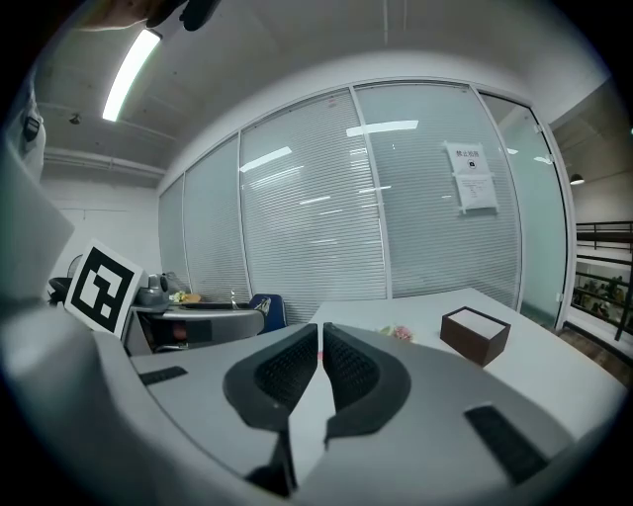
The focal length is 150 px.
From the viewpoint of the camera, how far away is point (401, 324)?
1.866 ft

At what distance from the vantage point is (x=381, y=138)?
32.28 inches

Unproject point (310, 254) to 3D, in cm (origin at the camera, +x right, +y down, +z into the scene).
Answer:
(-7.5, 1.8, 101.1)

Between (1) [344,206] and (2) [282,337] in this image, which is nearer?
(2) [282,337]

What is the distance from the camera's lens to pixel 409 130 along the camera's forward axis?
756 mm

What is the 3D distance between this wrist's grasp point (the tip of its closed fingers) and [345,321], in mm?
658

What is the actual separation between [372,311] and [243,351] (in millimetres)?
797

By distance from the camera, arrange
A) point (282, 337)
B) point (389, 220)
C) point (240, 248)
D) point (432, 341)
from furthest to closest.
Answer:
point (240, 248) → point (389, 220) → point (432, 341) → point (282, 337)

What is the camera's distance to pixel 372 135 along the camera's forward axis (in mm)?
834

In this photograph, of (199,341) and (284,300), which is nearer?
(199,341)

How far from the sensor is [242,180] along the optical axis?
1.15 metres

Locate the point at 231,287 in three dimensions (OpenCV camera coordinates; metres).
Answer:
(-0.837, 0.331, 1.268)

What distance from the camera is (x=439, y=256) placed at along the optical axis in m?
0.78

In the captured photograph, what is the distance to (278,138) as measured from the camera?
103.0cm

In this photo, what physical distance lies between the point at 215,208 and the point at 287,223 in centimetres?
86.9

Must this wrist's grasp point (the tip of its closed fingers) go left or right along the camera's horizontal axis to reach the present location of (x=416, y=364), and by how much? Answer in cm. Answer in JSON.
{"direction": "right", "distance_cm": 4.8}

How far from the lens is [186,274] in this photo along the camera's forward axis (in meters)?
1.51

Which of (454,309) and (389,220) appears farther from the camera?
(389,220)

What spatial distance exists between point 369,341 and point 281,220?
1.07 m

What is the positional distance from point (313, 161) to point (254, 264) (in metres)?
0.90

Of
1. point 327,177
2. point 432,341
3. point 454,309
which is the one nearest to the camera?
point 432,341

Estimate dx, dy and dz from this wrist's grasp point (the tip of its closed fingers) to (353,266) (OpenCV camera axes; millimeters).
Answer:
(212, 38, 826)

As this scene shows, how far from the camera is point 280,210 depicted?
1056mm

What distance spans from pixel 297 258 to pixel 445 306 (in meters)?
0.93

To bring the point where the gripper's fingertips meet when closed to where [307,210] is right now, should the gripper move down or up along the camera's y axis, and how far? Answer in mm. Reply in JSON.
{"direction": "up", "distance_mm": 339}

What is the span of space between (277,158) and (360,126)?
0.66 meters

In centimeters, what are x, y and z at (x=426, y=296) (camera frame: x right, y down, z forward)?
(63.0, 27.0, 76.8)
